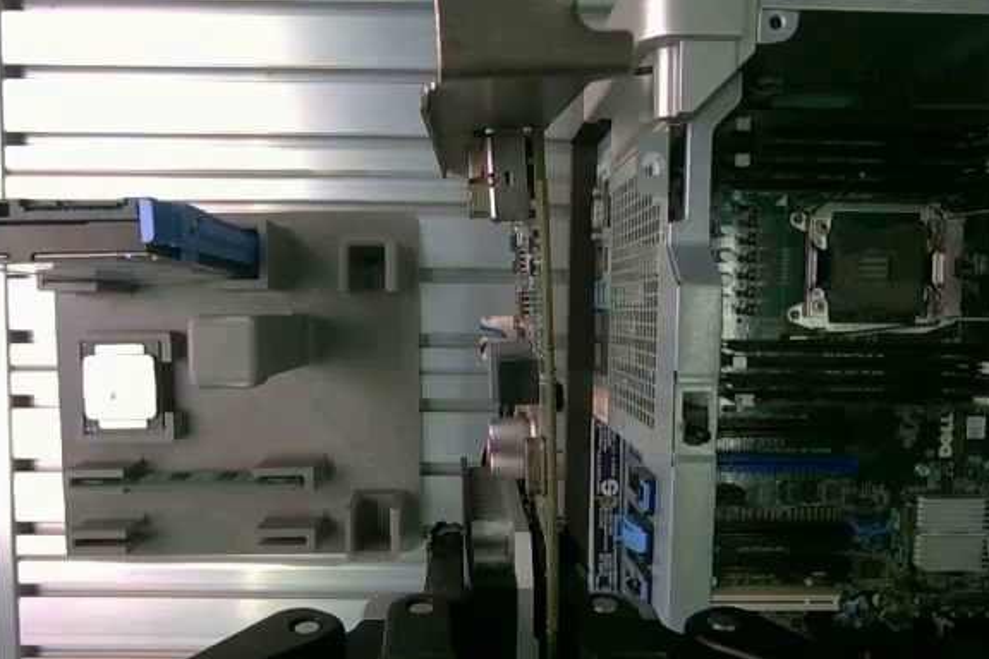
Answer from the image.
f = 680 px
Operator: Distance of the cpu socket at (879,258) from the lens in centimeters?
Robot: approximately 39.3 centimetres
Operator: the cpu socket at (879,258) how wide
In centimeters, please.
Robot: approximately 8.6 centimetres
